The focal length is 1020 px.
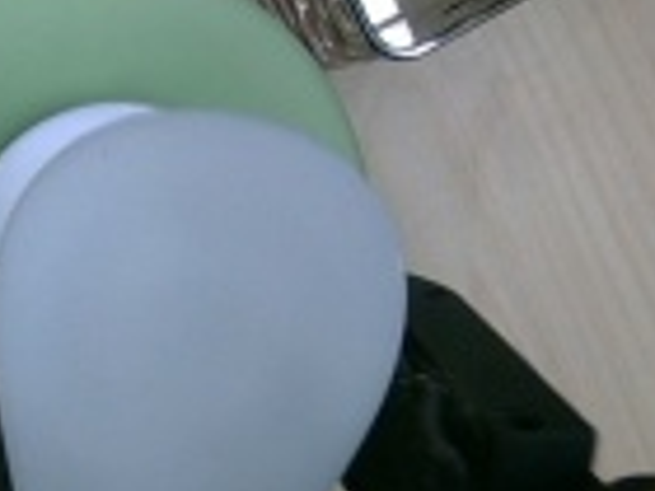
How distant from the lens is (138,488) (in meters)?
0.076

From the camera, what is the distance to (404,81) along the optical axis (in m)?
0.343

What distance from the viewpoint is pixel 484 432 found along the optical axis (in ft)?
0.269

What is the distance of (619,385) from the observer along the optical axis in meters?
0.378

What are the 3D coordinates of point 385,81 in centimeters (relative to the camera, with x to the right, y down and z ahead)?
(1.7, -5.2, 34.1)

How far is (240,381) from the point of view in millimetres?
77

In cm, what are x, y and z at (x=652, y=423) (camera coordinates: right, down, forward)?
(10.9, 6.2, 38.4)

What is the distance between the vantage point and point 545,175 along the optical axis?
1.186 feet

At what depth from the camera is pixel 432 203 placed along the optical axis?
350 mm

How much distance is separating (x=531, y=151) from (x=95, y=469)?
30.0 cm

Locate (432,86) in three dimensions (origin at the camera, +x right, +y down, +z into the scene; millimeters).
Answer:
(32, -51, 346)

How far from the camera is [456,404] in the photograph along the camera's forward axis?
0.283 ft

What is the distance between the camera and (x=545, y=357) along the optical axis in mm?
368
